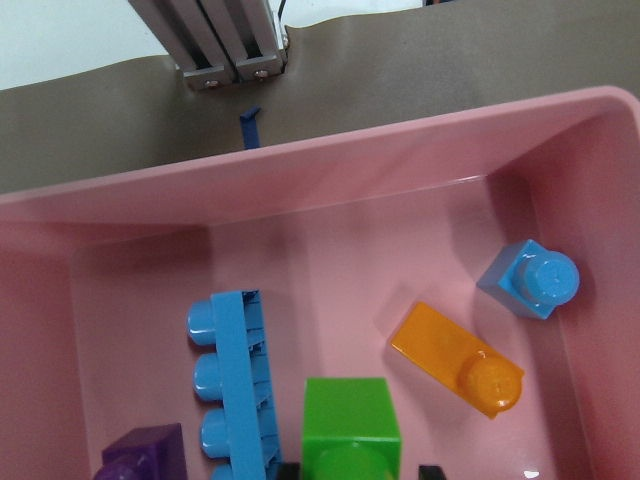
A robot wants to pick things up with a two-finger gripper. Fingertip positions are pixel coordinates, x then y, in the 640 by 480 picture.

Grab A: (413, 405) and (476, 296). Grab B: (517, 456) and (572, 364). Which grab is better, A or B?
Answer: A

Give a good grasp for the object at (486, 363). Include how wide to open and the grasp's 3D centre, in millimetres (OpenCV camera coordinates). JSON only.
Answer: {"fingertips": [[423, 395], [479, 316]], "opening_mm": 53, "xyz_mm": [72, 65, 255]}

